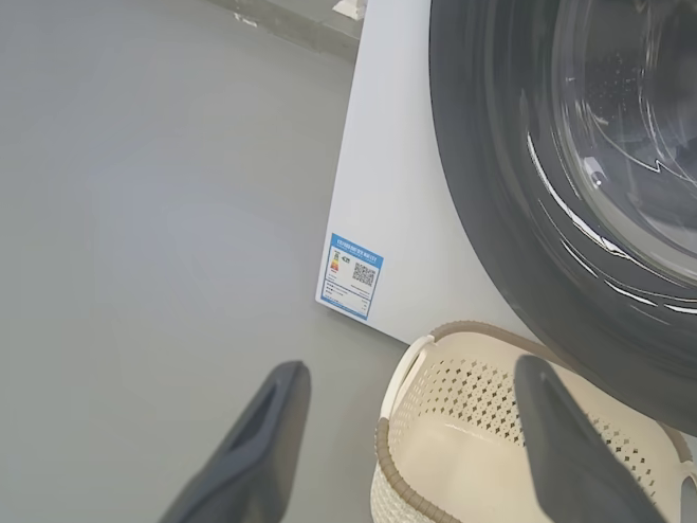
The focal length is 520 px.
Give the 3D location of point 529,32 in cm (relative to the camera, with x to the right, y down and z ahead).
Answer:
(13.4, -16.9, 36.9)

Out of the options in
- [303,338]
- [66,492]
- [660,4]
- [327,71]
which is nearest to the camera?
[660,4]

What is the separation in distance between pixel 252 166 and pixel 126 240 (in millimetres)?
222

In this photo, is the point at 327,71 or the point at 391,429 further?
the point at 327,71

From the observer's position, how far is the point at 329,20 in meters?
1.05

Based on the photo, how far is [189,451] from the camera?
1.647ft

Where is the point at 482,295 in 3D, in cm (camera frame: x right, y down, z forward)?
(14.1, 3.7, 52.2)

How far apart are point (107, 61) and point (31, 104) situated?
0.16m

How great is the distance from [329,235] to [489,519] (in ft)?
1.11

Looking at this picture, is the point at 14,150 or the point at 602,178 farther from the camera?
the point at 14,150

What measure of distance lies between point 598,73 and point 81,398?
54.5cm

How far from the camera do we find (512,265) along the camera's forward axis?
0.43 metres

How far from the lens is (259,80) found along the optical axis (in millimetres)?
975

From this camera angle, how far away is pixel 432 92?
0.41 meters

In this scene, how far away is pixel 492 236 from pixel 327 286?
241mm

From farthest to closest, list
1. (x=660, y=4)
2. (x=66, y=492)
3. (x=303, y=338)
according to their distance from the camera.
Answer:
(x=303, y=338) > (x=66, y=492) > (x=660, y=4)

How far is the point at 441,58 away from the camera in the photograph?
1.274 feet

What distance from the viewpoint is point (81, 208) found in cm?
71.0

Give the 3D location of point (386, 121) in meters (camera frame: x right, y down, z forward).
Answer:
(0.036, -0.124, 0.466)

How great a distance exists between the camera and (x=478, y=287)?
20.48 inches

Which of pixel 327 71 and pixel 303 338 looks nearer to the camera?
pixel 303 338

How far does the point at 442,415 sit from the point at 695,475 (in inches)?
9.96

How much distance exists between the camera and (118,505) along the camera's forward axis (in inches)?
18.00
